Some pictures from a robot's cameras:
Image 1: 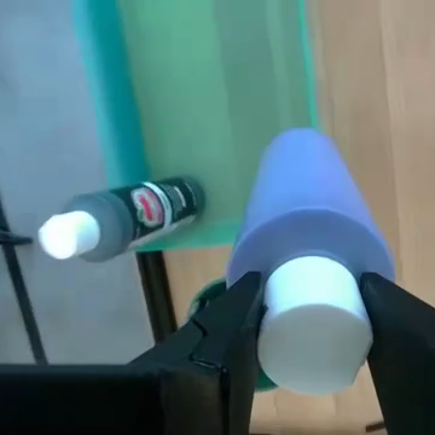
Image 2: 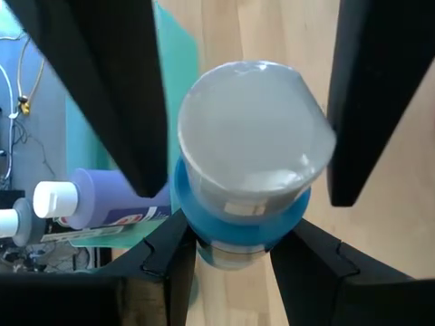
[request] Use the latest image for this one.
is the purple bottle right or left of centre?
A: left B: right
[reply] A
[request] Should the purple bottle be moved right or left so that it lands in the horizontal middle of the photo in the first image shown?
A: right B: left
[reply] B
